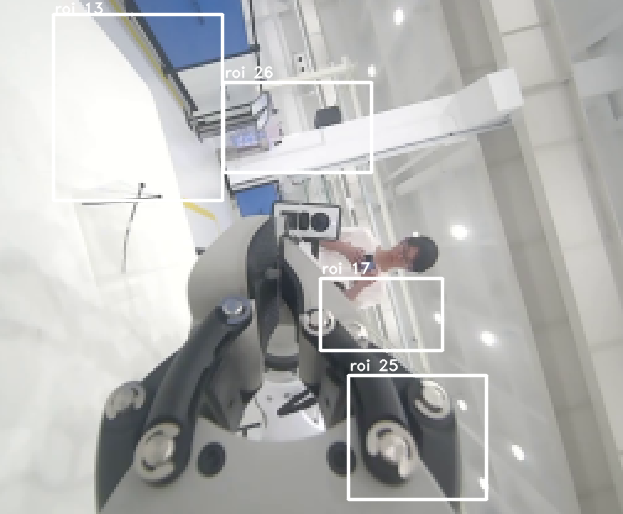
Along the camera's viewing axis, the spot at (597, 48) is 2.60 meters out.
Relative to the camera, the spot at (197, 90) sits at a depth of 2.79 meters.
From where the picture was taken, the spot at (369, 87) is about 4.74 meters away.
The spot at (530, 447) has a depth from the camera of 4.11 meters.
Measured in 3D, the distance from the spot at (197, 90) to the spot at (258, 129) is 0.82 meters.
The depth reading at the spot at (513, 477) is 4.46 meters.
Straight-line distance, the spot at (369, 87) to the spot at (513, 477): 5.74 meters.
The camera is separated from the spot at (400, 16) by 3.85 meters.
